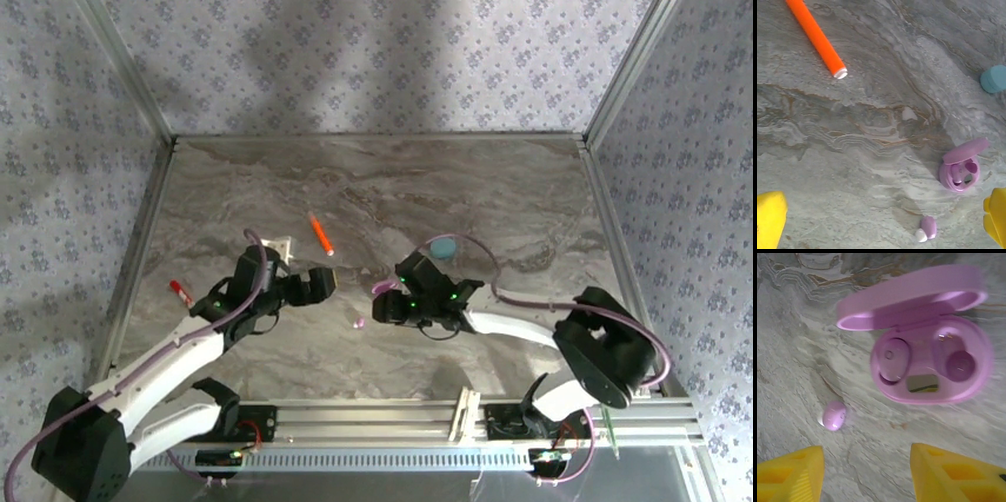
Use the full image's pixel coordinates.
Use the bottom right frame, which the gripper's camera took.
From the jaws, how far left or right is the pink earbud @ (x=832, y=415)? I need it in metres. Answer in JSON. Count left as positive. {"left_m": 0.023}
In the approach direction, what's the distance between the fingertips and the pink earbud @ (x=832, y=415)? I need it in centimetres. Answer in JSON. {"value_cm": 4.6}
